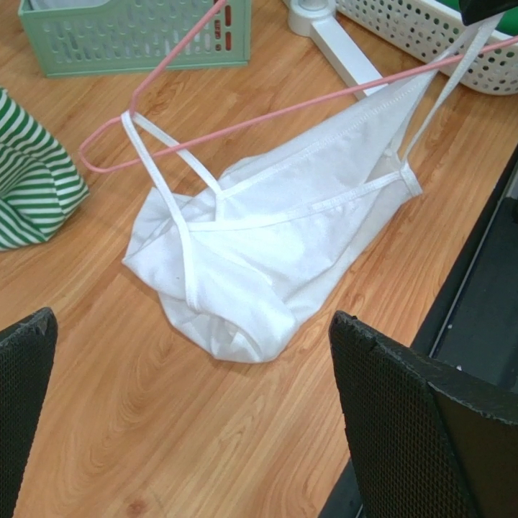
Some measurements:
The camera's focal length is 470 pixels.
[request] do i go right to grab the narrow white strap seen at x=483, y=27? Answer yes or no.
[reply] Yes.
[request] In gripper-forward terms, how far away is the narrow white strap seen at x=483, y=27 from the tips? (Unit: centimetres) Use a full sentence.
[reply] The along-axis distance from the fingertips to the narrow white strap seen at x=483, y=27 works out to 22.5 centimetres.
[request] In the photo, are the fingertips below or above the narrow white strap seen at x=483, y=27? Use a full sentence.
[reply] In the photo, the fingertips are below the narrow white strap seen at x=483, y=27.
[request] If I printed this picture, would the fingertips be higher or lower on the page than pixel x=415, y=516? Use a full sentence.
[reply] In the picture, the fingertips appear higher than pixel x=415, y=516.
